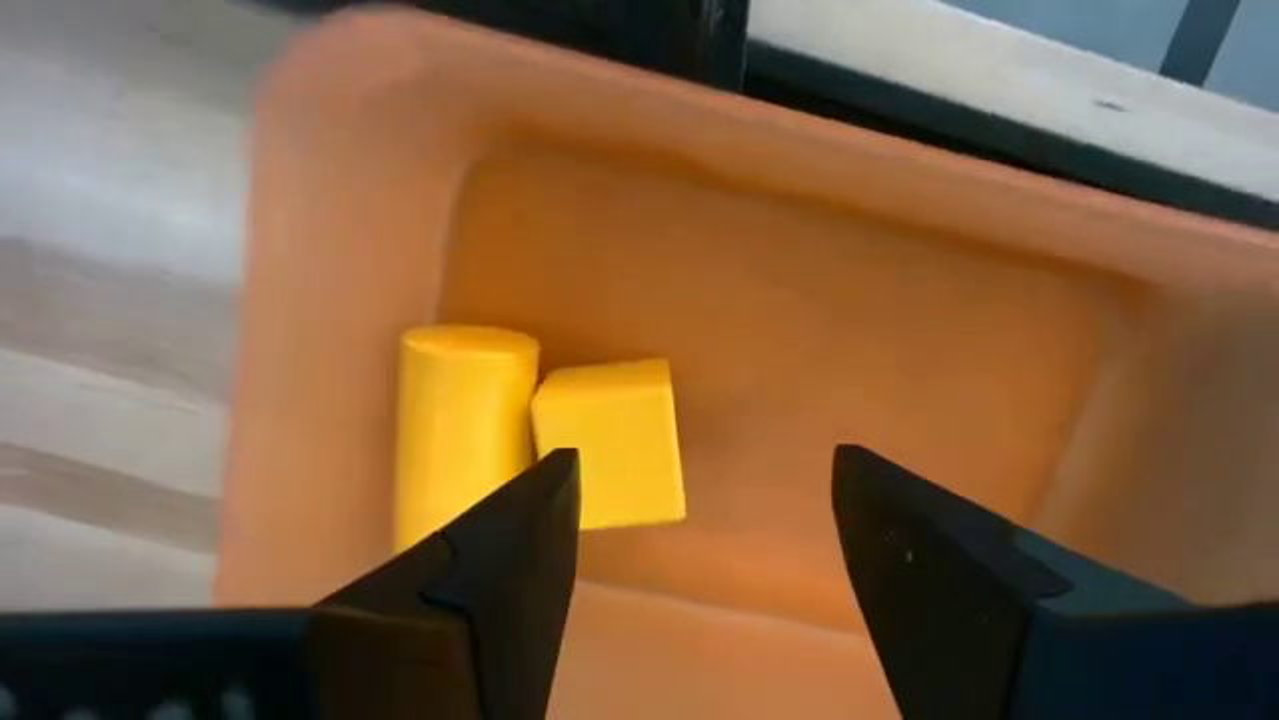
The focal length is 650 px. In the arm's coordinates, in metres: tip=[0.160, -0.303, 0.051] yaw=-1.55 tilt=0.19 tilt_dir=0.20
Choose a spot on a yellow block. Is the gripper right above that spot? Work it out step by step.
Yellow block: at (606, 403)
Going straight down, the gripper lands at: (701, 392)
Error right in the picture ≈ -0.021 m
Error up in the picture ≈ 0.004 m
Picture right, in the arm's axes = (cos(yaw), sin(yaw)) = (cos(-1.55), sin(-1.55)) = (0.021, -1.000)
Picture up, in the arm's axes = (-sin(yaw), cos(yaw)) = (1.000, 0.021)
Move = error right * picture right + error up * picture up = -0.021 * (0.021, -1.000) + 0.004 * (1.000, 0.021) = (0.004, 0.021) m
Goal = tip + move = (0.160, -0.303) + (0.004, 0.021) = (0.164, -0.282) m
Length of the move = sqrt(0.004^2 + 0.021^2) = 0.021 m
Lined up (within 0.02 m)? 0.021 >= 0.02, so no
